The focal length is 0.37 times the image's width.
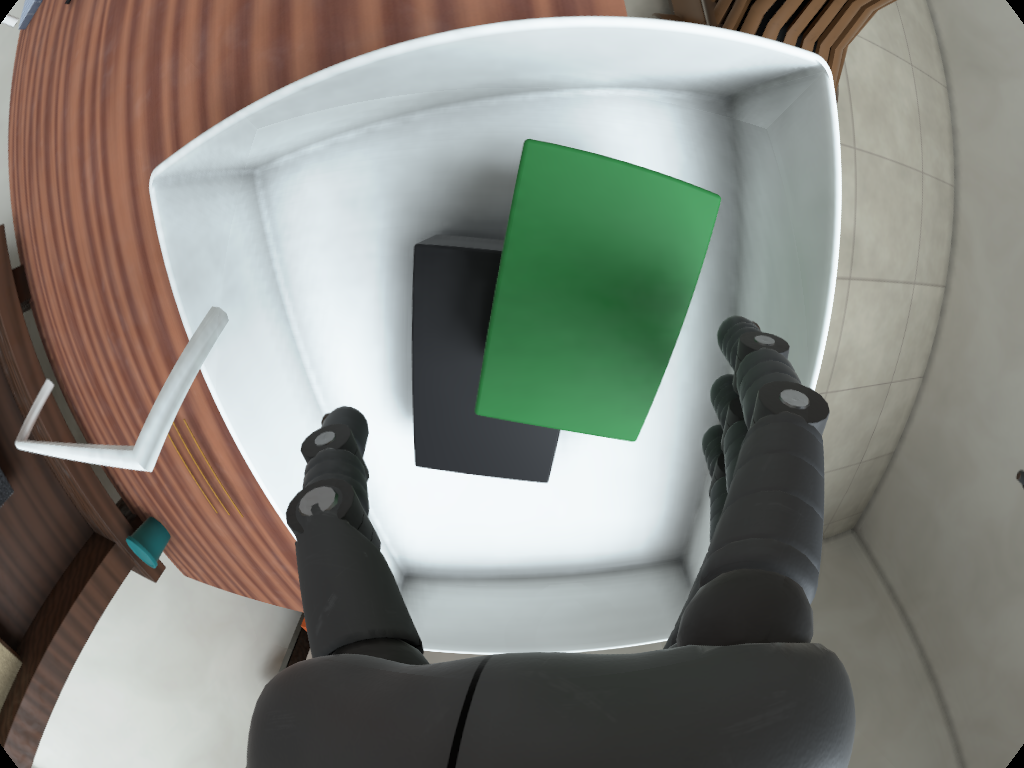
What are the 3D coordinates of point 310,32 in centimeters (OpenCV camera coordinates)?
(-14.9, -25.9, 16.2)

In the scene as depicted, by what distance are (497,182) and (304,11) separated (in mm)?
221

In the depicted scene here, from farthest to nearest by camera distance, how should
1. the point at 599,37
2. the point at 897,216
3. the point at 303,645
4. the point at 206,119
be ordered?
the point at 303,645 > the point at 897,216 > the point at 206,119 > the point at 599,37

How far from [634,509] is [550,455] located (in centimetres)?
15.5

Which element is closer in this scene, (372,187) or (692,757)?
(692,757)

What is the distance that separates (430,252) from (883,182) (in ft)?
5.03

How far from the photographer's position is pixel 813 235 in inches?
5.51

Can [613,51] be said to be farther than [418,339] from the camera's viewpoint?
No

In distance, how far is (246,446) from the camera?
8.18 inches

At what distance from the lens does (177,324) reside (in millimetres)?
280

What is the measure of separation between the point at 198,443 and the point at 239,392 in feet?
0.89

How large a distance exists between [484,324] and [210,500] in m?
0.52

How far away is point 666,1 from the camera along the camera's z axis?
0.56 m

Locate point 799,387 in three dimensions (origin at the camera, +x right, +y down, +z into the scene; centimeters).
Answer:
(6.5, 0.1, 6.8)

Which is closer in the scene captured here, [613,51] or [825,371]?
[613,51]

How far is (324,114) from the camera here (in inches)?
5.91

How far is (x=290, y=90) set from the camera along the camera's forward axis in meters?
0.11

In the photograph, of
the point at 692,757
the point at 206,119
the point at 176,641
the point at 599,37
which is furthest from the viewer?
the point at 176,641

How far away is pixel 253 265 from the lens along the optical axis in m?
0.22

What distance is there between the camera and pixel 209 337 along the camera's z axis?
12.6 cm

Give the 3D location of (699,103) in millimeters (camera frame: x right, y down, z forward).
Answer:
(125, -187, 180)

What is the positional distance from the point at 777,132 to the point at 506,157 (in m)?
0.17

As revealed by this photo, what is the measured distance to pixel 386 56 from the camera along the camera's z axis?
103 mm
